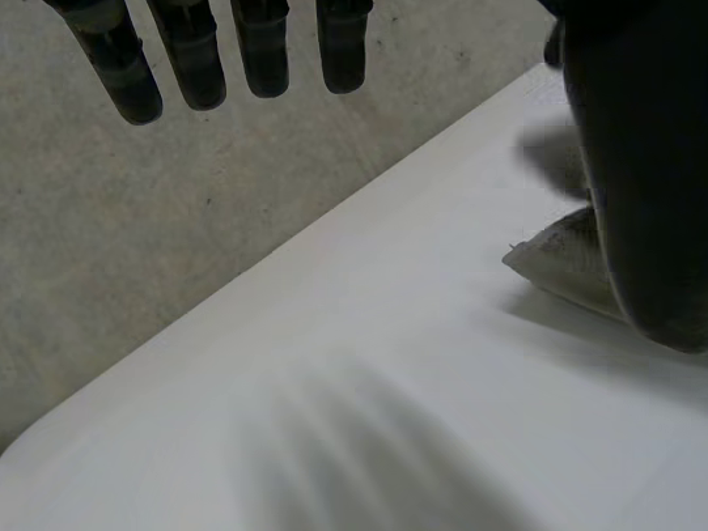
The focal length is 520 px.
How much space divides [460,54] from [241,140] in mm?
349

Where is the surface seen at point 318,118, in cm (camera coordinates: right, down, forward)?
(-4.6, -19.4, 67.2)

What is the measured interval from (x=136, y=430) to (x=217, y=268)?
24.9 cm

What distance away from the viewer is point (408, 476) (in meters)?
0.258

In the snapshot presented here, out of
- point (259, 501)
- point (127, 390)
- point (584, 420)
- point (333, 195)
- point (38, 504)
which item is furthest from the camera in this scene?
point (333, 195)

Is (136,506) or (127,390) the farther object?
(127,390)

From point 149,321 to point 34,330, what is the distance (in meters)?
0.122

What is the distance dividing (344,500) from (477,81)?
0.662 metres

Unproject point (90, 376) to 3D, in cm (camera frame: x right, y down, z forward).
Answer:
(-31.3, 13.2, 61.2)

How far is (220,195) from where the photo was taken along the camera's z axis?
63.8 centimetres

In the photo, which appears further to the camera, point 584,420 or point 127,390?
point 127,390

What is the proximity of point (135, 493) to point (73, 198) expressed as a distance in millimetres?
353

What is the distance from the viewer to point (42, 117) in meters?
0.547

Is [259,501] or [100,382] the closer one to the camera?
[259,501]

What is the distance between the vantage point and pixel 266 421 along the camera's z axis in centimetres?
35.9

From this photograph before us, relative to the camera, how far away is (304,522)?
0.879 feet

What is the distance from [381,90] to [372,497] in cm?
57.0

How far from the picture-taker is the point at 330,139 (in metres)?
0.684

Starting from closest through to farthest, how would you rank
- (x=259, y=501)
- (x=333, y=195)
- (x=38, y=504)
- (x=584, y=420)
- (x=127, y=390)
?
1. (x=584, y=420)
2. (x=259, y=501)
3. (x=38, y=504)
4. (x=127, y=390)
5. (x=333, y=195)

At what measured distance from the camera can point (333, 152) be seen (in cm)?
68.9

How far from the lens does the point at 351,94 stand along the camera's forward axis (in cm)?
68.5

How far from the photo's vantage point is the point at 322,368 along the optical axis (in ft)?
1.244

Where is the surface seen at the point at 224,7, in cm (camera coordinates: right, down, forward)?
(-15.3, -30.6, 59.9)
